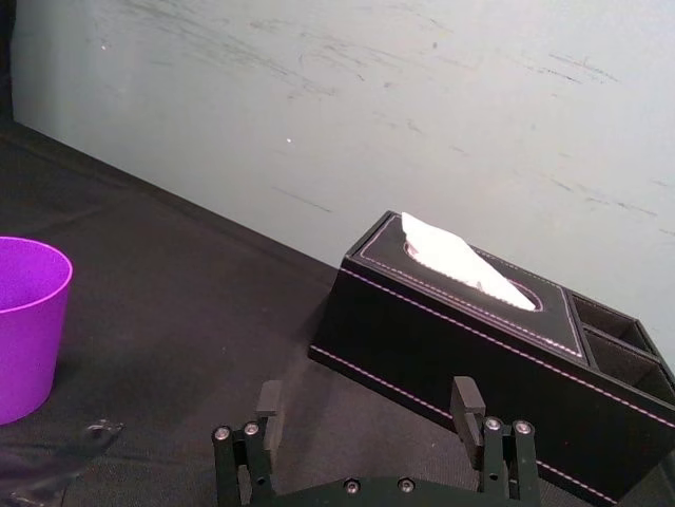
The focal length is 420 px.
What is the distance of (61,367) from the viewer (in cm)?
25.2

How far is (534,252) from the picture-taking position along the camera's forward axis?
0.633 metres

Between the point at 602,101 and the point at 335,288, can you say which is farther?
the point at 602,101

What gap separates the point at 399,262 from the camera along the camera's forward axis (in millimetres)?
303

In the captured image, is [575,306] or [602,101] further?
[602,101]

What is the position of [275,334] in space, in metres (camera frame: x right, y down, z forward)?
(-0.054, 0.060, 0.338)

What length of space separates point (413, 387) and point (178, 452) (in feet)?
0.533

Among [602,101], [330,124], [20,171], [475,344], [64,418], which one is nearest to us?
[64,418]

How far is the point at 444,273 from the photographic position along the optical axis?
0.309m

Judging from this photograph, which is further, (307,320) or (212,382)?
(307,320)

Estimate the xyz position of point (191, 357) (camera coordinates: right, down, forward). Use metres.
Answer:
(-0.105, 0.068, 0.290)

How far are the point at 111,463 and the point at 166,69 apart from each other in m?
0.704

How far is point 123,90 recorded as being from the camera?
0.771 meters

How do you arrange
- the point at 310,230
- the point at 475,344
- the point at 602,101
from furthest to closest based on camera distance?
the point at 310,230 > the point at 602,101 > the point at 475,344

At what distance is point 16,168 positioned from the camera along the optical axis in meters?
0.431

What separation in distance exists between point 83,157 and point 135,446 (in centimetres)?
40.6

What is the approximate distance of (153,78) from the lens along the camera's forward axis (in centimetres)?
74.2

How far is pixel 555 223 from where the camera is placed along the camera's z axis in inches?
23.93

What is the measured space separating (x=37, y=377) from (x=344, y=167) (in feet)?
1.778

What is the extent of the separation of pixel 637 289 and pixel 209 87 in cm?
75.4

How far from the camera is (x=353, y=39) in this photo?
0.609 m

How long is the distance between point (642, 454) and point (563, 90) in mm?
460

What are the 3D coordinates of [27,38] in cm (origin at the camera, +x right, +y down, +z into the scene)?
(-60.6, -42.8, 79.8)
